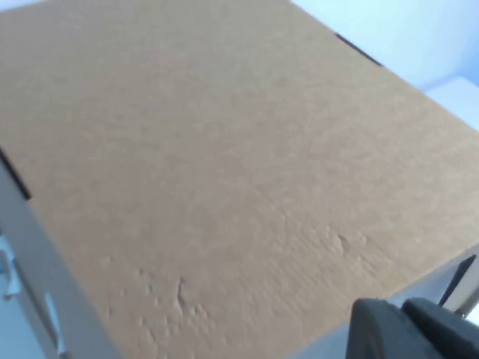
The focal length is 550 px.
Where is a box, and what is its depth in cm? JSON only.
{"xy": [205, 176], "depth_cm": 32.5}
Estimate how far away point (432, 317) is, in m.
0.103
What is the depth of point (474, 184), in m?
0.330
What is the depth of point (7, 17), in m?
0.423
